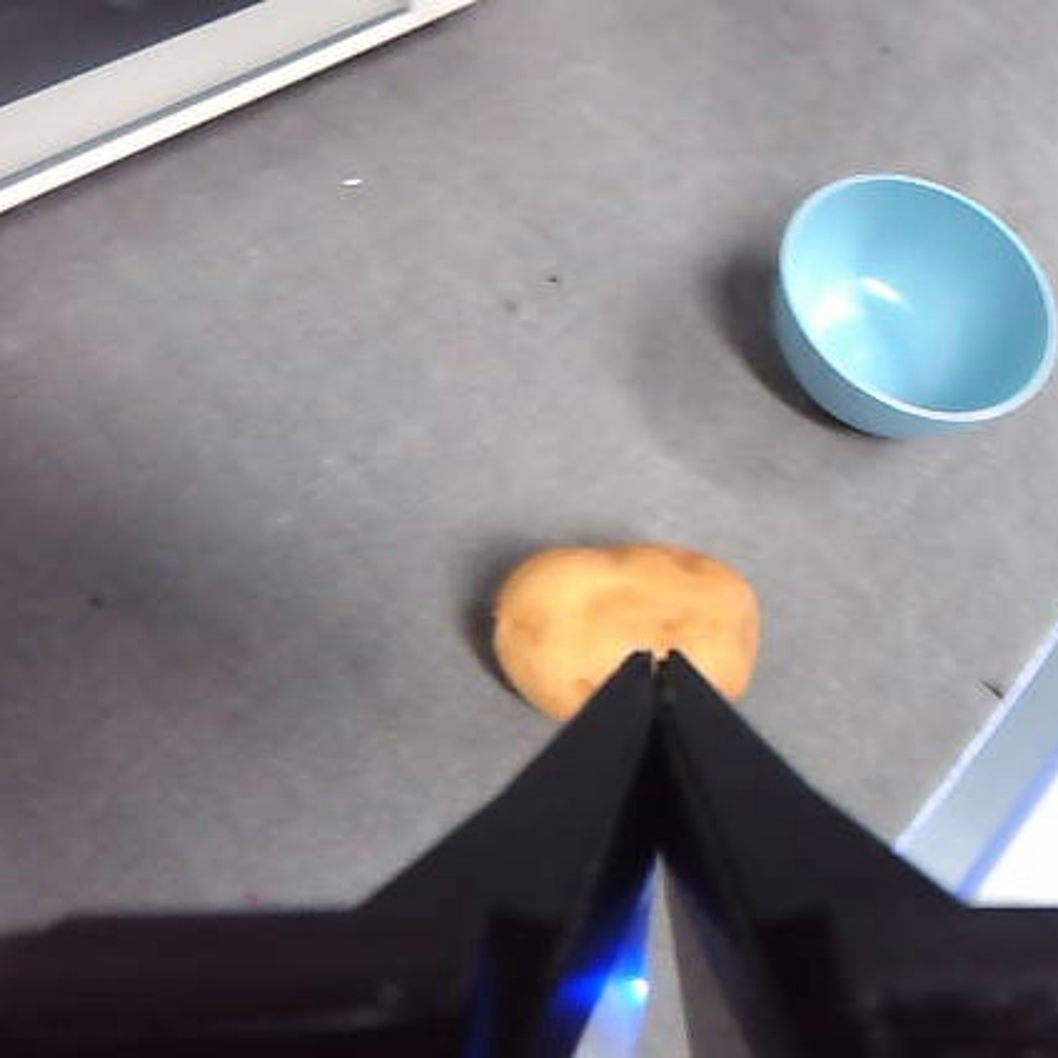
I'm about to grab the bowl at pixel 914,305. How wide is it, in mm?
Approximately 120 mm.
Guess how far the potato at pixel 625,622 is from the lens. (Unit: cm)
Its depth is about 37.4 cm.
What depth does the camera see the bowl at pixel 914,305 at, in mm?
520 mm, roughly.
